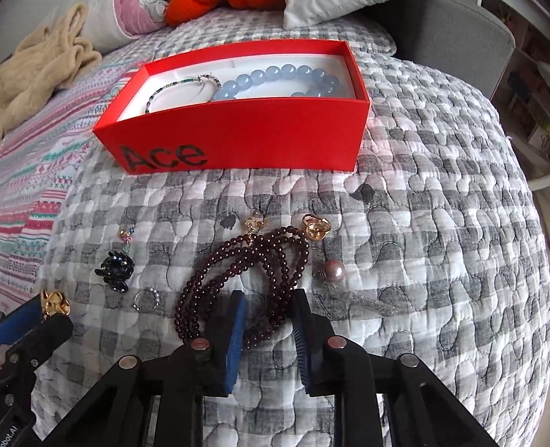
The depth of point (141, 284) is 130 millimeters.
From the lens, point (323, 345) is about 76 millimeters away.
Between point (230, 333) and point (358, 264), the one that comes first in depth is point (230, 333).
Comparing point (228, 387) and point (94, 121), the more distant object is point (94, 121).
The camera sees point (182, 362) at a depth of 67 millimeters.
